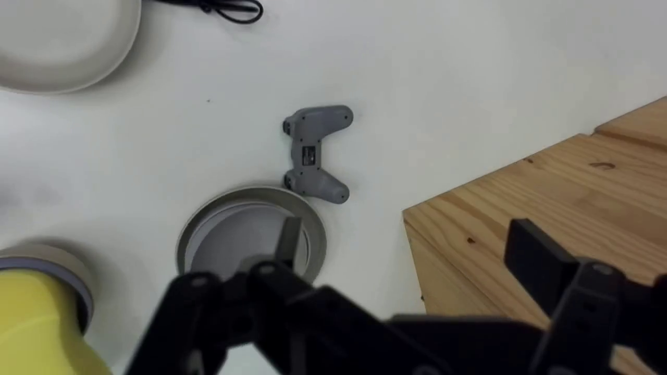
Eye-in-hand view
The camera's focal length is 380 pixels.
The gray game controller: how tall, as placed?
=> I'd say 0.049 m.
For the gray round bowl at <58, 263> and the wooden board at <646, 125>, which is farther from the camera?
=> Farther: the wooden board
